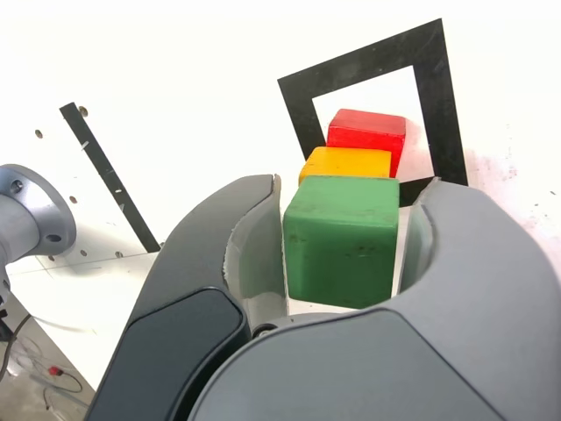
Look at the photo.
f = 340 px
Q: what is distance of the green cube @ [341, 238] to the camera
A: 10.5 cm
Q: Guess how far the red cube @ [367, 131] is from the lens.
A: 17.9 cm
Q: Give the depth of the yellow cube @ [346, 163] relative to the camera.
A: 16.8 cm
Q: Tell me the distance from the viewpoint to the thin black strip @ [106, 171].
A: 30.4 cm
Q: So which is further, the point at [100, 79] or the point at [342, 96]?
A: The point at [100, 79]
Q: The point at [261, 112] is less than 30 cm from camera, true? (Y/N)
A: Y
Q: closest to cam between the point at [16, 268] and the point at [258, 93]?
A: The point at [258, 93]
